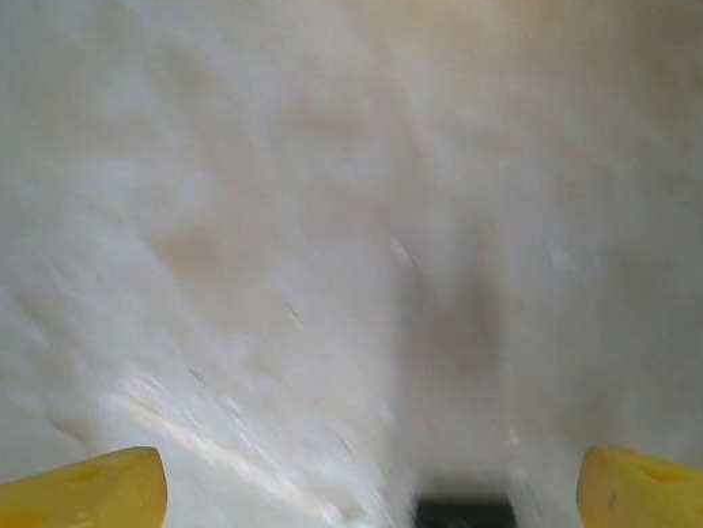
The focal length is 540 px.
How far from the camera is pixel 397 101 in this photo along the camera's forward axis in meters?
0.185

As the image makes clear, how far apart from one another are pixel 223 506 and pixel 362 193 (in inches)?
4.77

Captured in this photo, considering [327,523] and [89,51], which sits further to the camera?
[89,51]

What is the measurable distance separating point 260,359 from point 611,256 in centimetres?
12.3

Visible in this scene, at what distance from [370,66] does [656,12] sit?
0.095 metres

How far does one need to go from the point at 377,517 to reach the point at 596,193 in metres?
0.130

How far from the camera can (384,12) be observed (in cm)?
18.8

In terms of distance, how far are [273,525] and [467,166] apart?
14.1 centimetres

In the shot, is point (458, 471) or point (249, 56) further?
point (249, 56)

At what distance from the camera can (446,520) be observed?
16.4 cm

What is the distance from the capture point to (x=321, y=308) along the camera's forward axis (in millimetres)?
187

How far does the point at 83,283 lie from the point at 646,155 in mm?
204

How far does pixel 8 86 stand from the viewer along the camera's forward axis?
0.214 m

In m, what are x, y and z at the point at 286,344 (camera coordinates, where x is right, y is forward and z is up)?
(-0.023, 0.188, -0.028)

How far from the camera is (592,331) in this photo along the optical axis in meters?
0.170

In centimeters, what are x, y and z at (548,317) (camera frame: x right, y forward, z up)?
(6.5, 17.3, -1.8)

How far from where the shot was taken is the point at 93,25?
20.8 centimetres

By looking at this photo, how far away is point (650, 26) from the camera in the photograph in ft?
0.562

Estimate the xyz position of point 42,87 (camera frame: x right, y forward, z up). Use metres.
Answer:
(-0.120, 0.211, 0.068)

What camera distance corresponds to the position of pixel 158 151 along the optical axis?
7.91 inches
